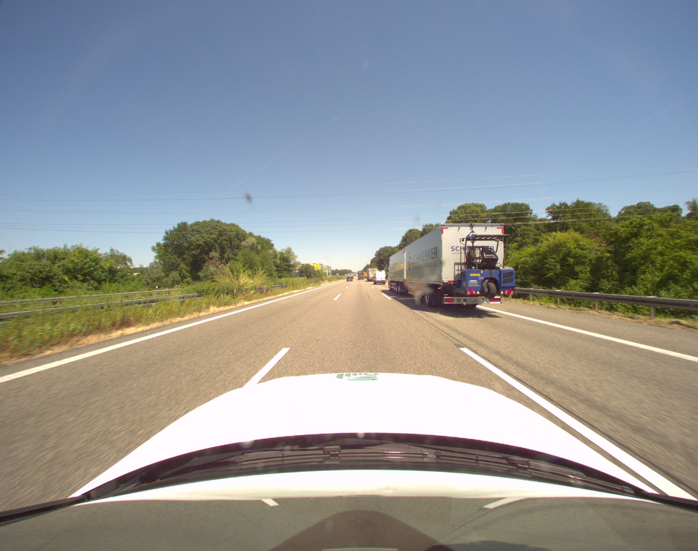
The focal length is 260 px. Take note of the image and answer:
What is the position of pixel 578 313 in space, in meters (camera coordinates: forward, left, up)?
(10.34, -8.88, -1.53)

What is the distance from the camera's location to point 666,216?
12113mm

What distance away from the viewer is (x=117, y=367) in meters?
4.53

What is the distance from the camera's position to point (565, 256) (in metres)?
16.7

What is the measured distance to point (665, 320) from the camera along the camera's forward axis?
8190 mm

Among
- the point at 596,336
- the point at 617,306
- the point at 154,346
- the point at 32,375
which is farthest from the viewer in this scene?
the point at 617,306

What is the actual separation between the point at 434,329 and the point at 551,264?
14.7 m

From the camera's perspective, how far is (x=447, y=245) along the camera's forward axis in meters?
9.82

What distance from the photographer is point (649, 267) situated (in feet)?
39.3

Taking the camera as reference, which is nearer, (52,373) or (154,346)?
(52,373)

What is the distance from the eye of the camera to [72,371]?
4.33 metres

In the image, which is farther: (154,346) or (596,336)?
(596,336)

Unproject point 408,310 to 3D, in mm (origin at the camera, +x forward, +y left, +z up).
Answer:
(11535, -2401, -1594)

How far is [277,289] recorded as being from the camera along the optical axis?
2474 centimetres

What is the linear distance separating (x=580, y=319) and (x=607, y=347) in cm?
427

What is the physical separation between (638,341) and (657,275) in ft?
28.6

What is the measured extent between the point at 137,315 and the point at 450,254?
36.0 feet

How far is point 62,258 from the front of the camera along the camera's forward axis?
27.5m

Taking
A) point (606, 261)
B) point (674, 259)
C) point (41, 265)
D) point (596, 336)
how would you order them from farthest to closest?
point (41, 265), point (606, 261), point (674, 259), point (596, 336)

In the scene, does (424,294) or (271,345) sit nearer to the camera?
(271,345)

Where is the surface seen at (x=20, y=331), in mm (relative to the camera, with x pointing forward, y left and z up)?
(5804, 7401, -1255)

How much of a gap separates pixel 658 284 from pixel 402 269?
12.8 metres

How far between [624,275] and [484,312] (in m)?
8.05
